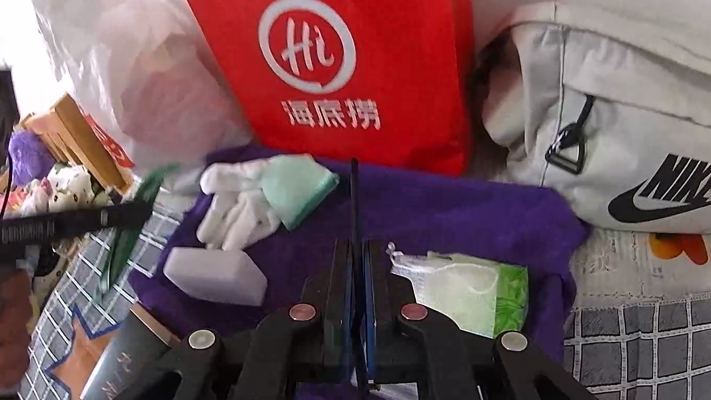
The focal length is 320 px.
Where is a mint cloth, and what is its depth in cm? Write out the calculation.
Position in the image: (299, 192)
Opposite edges: (269, 160), (317, 207)
Size in pixels = √((317 − 269)² + (207 − 160)²) = 67 px
Physical size ≈ 6.6 cm
Distance = focal length × physical size ÷ size in pixels = 320 × 6.6 ÷ 67 = 31.5 cm
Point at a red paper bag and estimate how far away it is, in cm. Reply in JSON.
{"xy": [341, 30], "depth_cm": 21.6}
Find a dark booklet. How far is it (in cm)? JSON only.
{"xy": [122, 365], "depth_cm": 16.3}
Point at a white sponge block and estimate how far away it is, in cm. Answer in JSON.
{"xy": [216, 273], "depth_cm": 22.4}
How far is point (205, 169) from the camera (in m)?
0.35
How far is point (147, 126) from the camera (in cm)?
28.7
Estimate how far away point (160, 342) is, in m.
0.18
